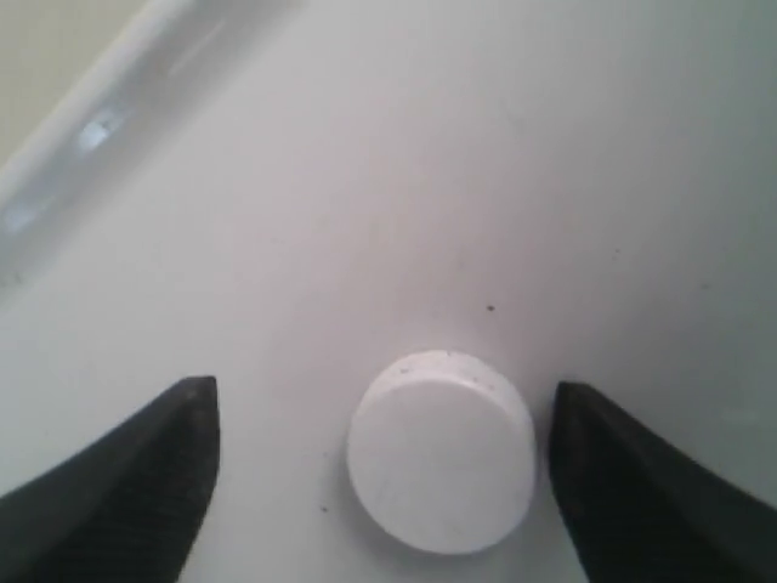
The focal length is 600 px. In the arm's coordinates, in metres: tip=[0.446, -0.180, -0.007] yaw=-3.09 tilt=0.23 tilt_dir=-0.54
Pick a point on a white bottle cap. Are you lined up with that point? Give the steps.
White bottle cap: pixel (440, 453)
Spot straight below the gripper: (400, 408)
Error right in the picture ≈ 0.009 m
Error up in the picture ≈ -0.009 m
Picture right, in the arm's axes = (cos(yaw), sin(yaw)) = (cos(-3.09), sin(-3.09)) = (-0.999, -0.052)
Picture up, in the arm's axes = (-sin(yaw), cos(yaw)) = (0.052, -0.999)
Move = error right × picture right + error up × picture up = 0.009 × (-0.999, -0.052) + (-0.009) × (0.052, -0.999) = (-0.009, 0.009) m
New position = tip + move = (0.446, -0.180) + (-0.009, 0.009) = (0.437, -0.171) m
Distance to move = √((-0.009)² + 0.009²) = 0.013 m
Lined up (within 0.02 m)? 0.013 < 0.02, so yes
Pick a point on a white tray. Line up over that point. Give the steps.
White tray: pixel (366, 182)
Spot straight below the gripper: (400, 408)
Error right in the picture ≈ -0.011 m
Error up in the picture ≈ 0.046 m
Picture right, in the arm's axes = (cos(yaw), sin(yaw)) = (cos(-3.09), sin(-3.09)) = (-0.999, -0.052)
Picture up, in the arm's axes = (-sin(yaw), cos(yaw)) = (0.052, -0.999)
Move = error right × picture right + error up × picture up = -0.011 × (-0.999, -0.052) + 0.046 × (0.052, -0.999) = (0.013, -0.045) m
New position = tip + move = (0.446, -0.180) + (0.013, -0.045) = (0.459, -0.225) m
Distance to move = √(0.013² + (-0.045)²) = 0.047 m
Already lined up (within 0.02 m)? 0.047 ≥ 0.02, so no
